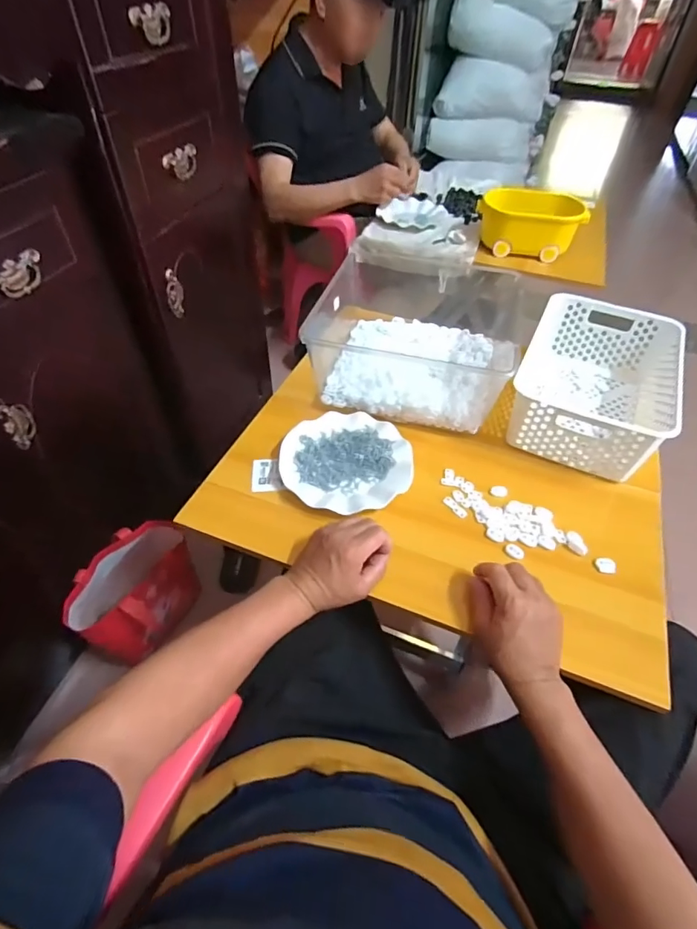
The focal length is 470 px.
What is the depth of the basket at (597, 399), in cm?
72.8
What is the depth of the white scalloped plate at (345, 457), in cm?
66.6
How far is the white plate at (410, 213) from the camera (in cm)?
126.0
